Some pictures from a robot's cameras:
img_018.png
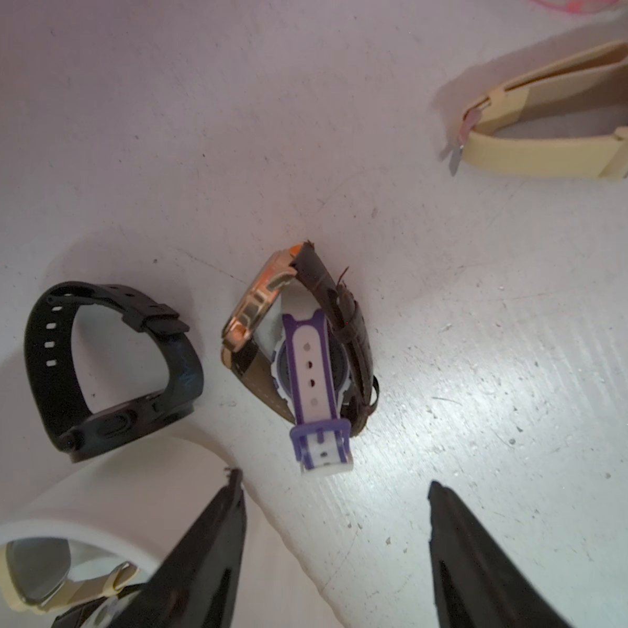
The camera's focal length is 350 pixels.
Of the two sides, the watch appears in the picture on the left.
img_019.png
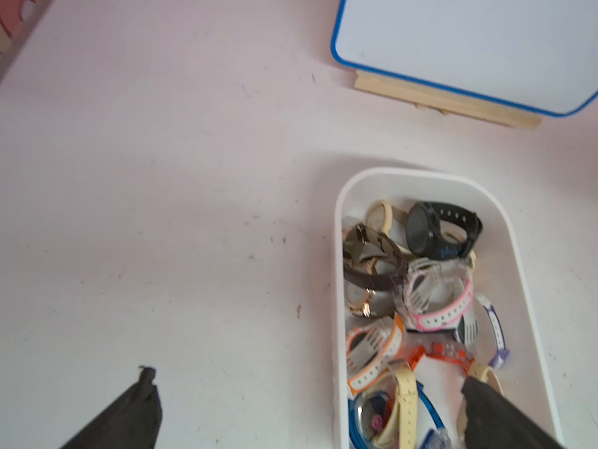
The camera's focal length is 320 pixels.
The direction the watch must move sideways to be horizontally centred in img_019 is left.
